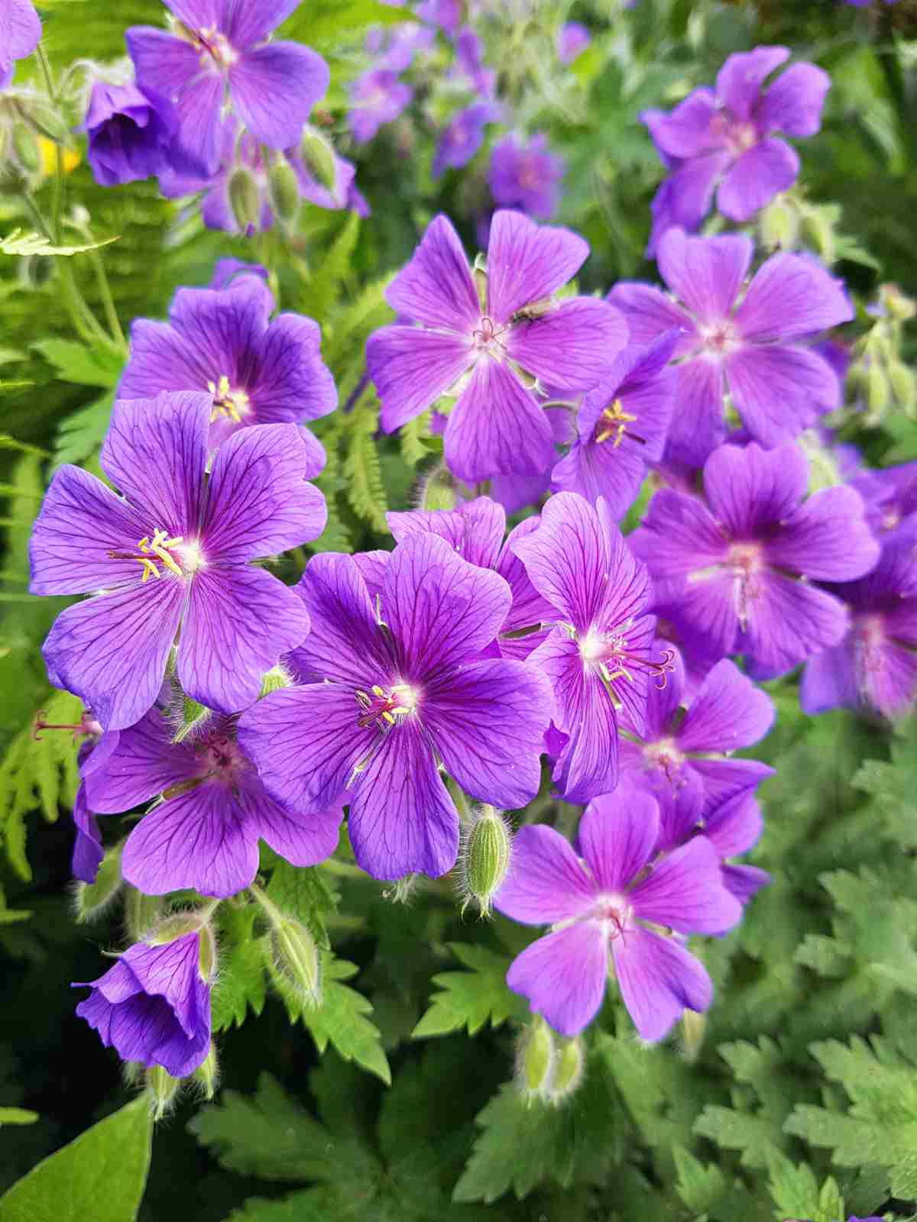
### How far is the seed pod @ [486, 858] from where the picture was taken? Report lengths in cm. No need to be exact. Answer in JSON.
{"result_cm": 20}

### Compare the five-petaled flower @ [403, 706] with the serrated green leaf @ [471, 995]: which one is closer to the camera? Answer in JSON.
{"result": "five-petaled flower"}

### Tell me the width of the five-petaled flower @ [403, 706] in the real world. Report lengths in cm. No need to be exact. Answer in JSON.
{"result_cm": 4}

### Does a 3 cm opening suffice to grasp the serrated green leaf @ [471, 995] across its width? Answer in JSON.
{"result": true}

